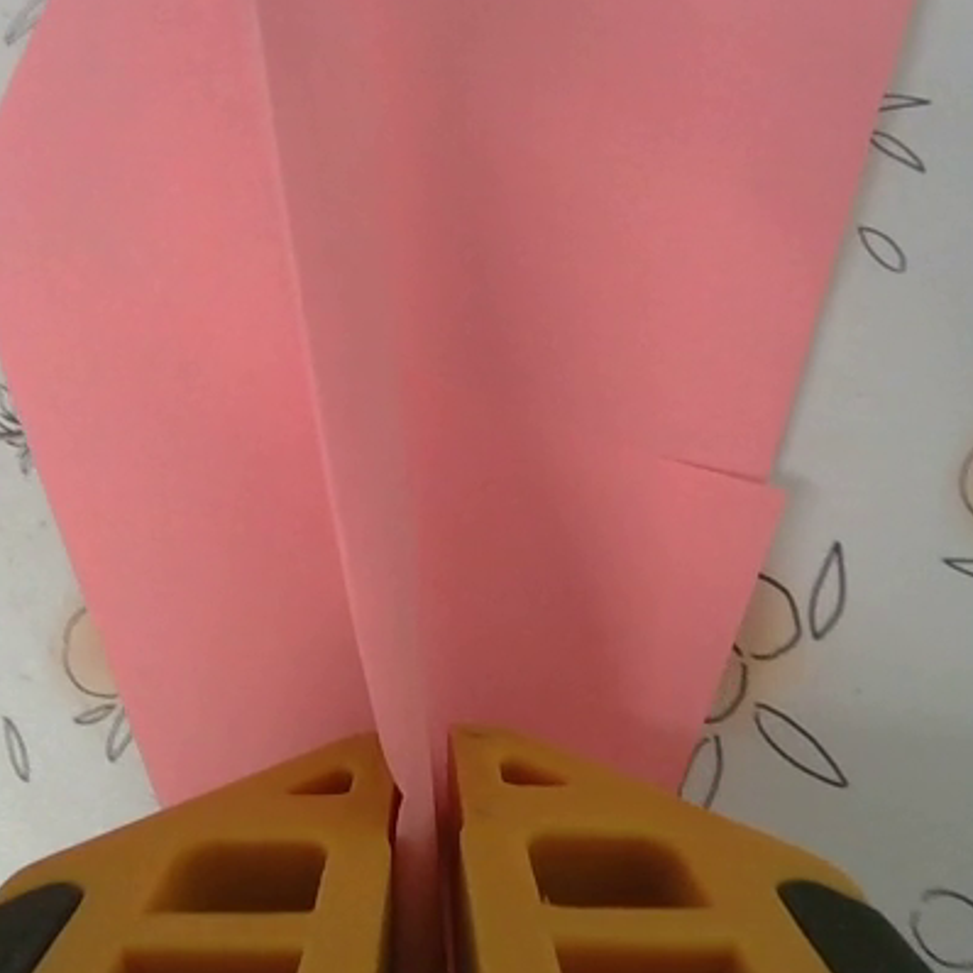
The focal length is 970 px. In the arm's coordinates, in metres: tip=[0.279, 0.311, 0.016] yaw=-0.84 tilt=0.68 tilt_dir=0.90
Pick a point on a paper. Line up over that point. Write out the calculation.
Paper: at (492, 211)
Where the gripper would land: (430, 775)
Offset right in the image ≈ 0.007 m
Offset up in the image ≈ 0.058 m
Image right, in the arm's axes = (cos(yaw), sin(yaw)) = (cos(-0.84), sin(-0.84)) = (0.667, -0.745)
Image up, in the arm's axes = (-sin(yaw), cos(yaw)) = (0.745, 0.667)
Move = offset right × image right + offset up × image up = 0.007 × (0.667, -0.745) + 0.058 × (0.745, 0.667) = (0.048, 0.033) m
New position = tip + move = (0.279, 0.311) + (0.048, 0.033) = (0.327, 0.344) m
Length of the move = √(0.048² + 0.033²) = 0.058 m
Lined up to begin with (within 0.02 m)? 0.058 ≥ 0.02, so no
